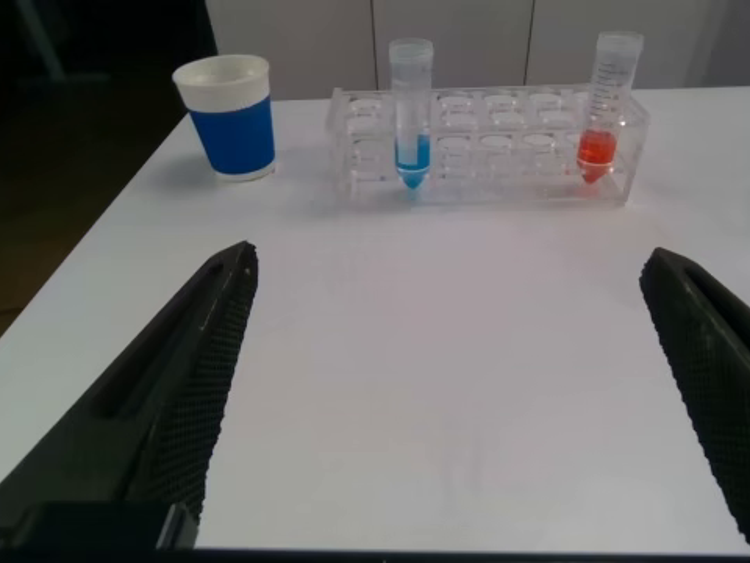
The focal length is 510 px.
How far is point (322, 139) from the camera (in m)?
0.523
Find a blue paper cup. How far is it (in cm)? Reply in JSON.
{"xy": [239, 146], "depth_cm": 43.5}
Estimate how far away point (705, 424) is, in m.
0.092
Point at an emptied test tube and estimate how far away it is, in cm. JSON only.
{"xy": [413, 52], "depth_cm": 35.6}
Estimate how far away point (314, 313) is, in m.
0.327
